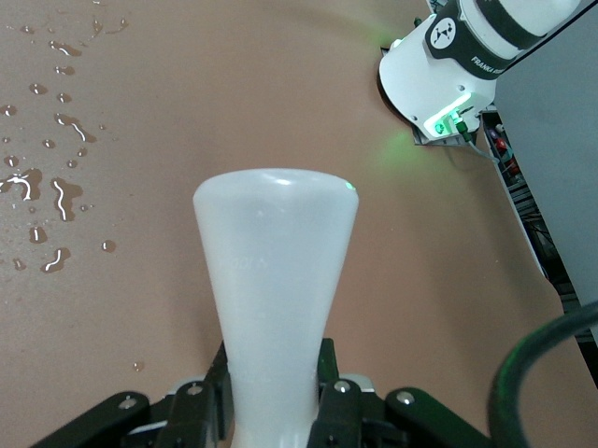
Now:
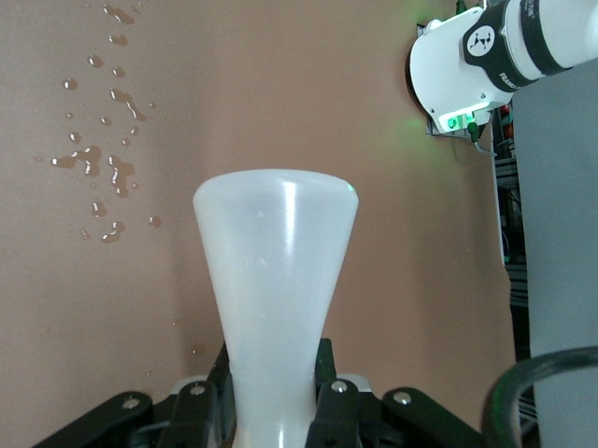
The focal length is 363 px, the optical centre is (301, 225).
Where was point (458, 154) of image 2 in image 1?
[456, 162]
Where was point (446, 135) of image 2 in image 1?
[437, 144]
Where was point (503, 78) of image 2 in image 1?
[476, 63]
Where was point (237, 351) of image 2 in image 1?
on the gripper
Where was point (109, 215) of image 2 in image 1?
[51, 241]
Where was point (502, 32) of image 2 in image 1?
[461, 18]
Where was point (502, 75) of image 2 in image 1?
[474, 59]
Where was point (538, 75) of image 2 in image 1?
[514, 51]
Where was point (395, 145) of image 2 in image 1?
[383, 155]
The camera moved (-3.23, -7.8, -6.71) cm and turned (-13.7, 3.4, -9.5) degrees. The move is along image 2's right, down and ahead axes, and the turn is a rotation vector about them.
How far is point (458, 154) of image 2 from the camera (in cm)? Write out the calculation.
In image 1: (456, 162)
Lens distortion: small
Corrected for the turn = (456, 162) rotated by (13.7, -3.4, 9.5) degrees = (456, 97)
Disparity in y = 97 - 154 = -57 px
Pixels from centre = 97 - 225 = -128 px
Depth = (focal length · move down - pixels from centre · move ahead) / disparity = (363 · (-7.8) - (-128) · (-6.71)) / (-57) = (-2831.4 - 858.88) / (-57) = -3690.28 / (-57) = 64.7 cm
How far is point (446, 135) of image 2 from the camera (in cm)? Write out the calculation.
In image 1: (437, 144)
Lens distortion: small
Corrected for the turn = (437, 144) rotated by (13.7, -3.4, 9.5) degrees = (442, 73)
Disparity in y = 73 - 135 = -62 px
Pixels from centre = 73 - 225 = -152 px
Depth = (focal length · move down - pixels from centre · move ahead) / disparity = (363 · (-7.8) - (-152) · (-6.71)) / (-62) = (-2831.4 - 1019.92) / (-62) = -3851.32 / (-62) = 62.1 cm
